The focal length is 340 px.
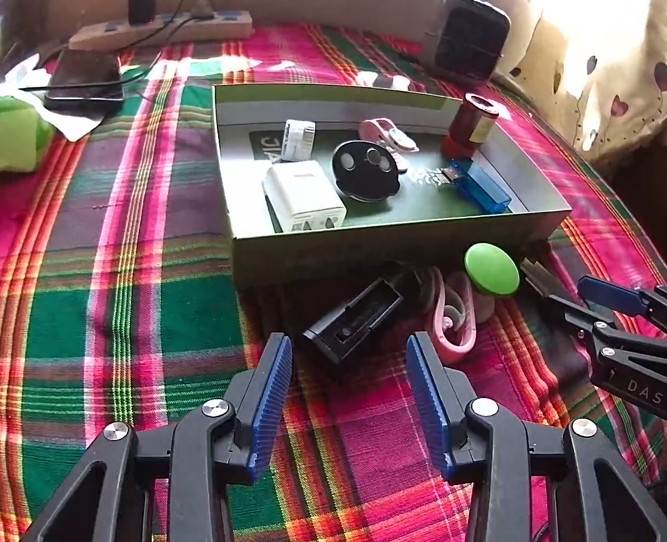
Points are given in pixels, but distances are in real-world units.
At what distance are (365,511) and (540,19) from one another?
78.1 cm

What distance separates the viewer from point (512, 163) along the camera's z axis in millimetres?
262

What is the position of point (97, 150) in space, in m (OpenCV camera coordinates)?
(-0.172, -0.084, 0.195)

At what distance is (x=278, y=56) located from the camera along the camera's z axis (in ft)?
1.12

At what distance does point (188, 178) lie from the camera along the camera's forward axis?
0.20 meters

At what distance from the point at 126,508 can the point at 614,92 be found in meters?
0.84

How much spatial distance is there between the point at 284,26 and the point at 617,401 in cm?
60.4

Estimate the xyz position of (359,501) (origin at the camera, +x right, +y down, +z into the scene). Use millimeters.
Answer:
(9, 92, 115)

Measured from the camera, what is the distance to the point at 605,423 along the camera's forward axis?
0.492ft

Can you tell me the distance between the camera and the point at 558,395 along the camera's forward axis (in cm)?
15.8

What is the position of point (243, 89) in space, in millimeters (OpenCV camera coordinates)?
(-66, -128, 215)

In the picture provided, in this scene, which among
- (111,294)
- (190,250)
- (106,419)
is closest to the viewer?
(106,419)

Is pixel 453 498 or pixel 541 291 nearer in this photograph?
pixel 453 498

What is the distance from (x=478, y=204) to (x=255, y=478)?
23.4 cm

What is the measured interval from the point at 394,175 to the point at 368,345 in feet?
0.40

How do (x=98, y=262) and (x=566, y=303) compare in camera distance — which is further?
(x=566, y=303)

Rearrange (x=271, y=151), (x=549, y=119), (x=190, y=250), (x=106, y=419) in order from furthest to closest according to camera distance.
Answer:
(x=549, y=119), (x=271, y=151), (x=190, y=250), (x=106, y=419)

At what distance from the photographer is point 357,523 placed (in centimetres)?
10.9

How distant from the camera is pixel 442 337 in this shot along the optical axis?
0.15 meters

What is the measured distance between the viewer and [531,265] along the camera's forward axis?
0.20 meters

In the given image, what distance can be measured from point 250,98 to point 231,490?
23.9 centimetres

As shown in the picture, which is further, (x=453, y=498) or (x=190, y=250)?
(x=190, y=250)

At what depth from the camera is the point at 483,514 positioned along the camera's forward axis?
0.05m
